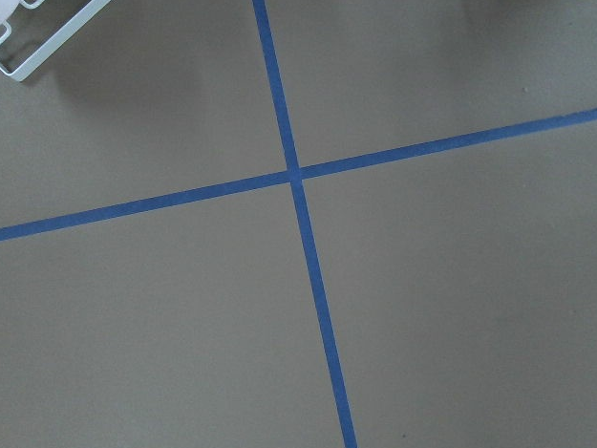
depth from camera for point (582, 256)
A) 22.5 centimeters
B) 37.3 centimeters
C) 61.8 centimeters
D) 102.3 centimeters
B) 37.3 centimeters
distance from camera to point (555, 344)?
A) 37.0 centimeters
B) 51.9 centimeters
A) 37.0 centimeters
I want to know how far point (209, 59) is from the camera.
A) 23.7 centimeters
B) 58.8 centimeters
C) 37.3 centimeters
C) 37.3 centimeters
Camera-to-point (463, 156) range?
A) 77.4 centimeters
B) 37.4 centimeters
C) 331.5 centimeters
D) 160.2 centimeters
B) 37.4 centimeters
Estimate depth: point (335, 44).
A) 67.7 centimeters
B) 122.1 centimeters
C) 20.8 centimeters
D) 37.5 centimeters
D) 37.5 centimeters
Tell me the distance between the camera and point (517, 302).
A) 73.5 centimeters
B) 18.7 centimeters
C) 37.1 centimeters
C) 37.1 centimeters
Find the distance between point (327, 28) and the camera.
A) 37.6 centimeters
B) 18.1 centimeters
C) 78.1 centimeters
A) 37.6 centimeters
how far apart point (335, 44) and point (209, 59)
A) 4.2 centimeters
B) 10.7 centimeters
C) 6.7 centimeters
D) 2.7 centimeters
B) 10.7 centimeters
